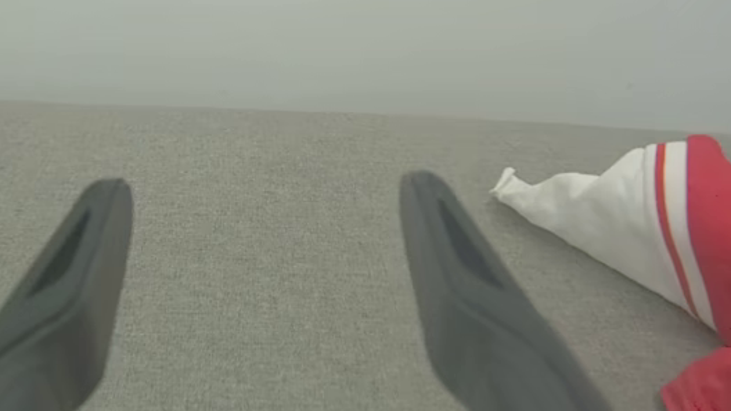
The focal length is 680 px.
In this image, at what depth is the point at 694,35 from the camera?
2.195 feet

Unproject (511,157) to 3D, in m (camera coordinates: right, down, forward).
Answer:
(0.093, -0.032, 0.448)

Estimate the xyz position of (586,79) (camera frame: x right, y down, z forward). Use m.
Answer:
(0.214, -0.124, 0.678)

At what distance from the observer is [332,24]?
60.6cm

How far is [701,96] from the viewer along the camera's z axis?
2.335 feet

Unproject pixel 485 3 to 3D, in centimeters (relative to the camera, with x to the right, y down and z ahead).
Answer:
(10.8, -18.4, 61.7)

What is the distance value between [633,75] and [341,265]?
47.4cm

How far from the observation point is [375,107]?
65.8 cm

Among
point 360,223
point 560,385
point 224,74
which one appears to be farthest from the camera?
point 224,74

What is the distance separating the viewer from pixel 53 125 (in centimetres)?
41.8

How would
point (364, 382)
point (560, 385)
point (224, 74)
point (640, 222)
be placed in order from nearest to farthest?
point (560, 385) < point (364, 382) < point (640, 222) < point (224, 74)

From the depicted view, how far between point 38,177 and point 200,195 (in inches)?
3.59

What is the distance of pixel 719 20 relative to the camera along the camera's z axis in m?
0.665

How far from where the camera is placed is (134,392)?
0.253 metres

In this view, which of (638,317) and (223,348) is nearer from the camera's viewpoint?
(223,348)

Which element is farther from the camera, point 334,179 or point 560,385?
point 334,179

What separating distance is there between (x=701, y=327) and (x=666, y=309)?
0.052 feet

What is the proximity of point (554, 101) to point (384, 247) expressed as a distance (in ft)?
1.331

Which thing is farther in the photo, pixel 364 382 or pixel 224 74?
pixel 224 74

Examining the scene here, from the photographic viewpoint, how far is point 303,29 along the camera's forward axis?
605 millimetres

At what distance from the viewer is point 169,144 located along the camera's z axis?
407mm

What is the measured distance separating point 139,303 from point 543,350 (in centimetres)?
24.5

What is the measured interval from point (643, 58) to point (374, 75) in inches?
10.36
